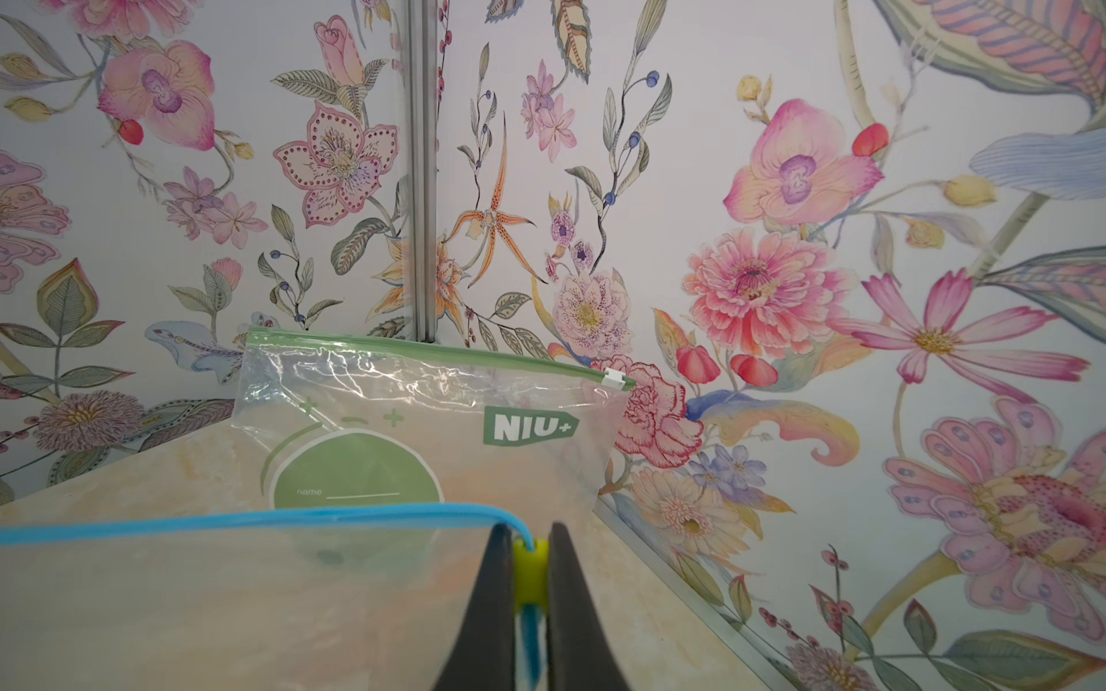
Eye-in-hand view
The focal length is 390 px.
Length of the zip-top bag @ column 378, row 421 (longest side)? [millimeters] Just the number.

246

